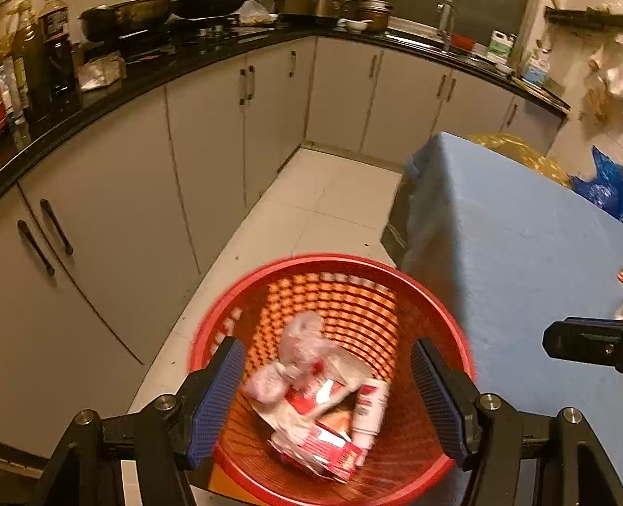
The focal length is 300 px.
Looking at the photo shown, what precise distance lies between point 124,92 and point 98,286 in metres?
0.398

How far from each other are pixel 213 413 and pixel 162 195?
726mm

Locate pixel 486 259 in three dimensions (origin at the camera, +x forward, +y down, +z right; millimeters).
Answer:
(291, 6, 191)

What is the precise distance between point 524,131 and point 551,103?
242 millimetres

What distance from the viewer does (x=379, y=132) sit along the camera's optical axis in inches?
62.21

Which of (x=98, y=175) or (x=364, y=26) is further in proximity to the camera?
(x=364, y=26)

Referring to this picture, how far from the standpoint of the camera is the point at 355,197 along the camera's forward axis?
152.1 cm

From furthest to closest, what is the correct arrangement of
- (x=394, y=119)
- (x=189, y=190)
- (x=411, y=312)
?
1. (x=394, y=119)
2. (x=189, y=190)
3. (x=411, y=312)

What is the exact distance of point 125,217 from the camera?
1.898ft

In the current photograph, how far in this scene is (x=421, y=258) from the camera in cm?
39.1

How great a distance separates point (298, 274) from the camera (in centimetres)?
26.3

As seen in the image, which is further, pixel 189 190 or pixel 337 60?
pixel 337 60

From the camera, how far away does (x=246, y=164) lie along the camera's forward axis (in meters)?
1.123

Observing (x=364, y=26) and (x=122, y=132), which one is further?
(x=364, y=26)

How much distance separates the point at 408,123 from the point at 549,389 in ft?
5.152

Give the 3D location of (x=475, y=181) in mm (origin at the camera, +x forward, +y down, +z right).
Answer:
(406, -111, 248)

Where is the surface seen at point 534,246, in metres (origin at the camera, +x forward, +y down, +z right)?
(0.323, -0.011, 0.294)

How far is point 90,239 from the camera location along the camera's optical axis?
0.484 meters

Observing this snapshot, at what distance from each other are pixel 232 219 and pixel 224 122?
415mm

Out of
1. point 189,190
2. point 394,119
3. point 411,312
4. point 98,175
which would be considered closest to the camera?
point 411,312

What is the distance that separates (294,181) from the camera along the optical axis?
1553mm

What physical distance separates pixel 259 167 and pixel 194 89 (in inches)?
24.60

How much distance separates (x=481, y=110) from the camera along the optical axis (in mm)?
1281
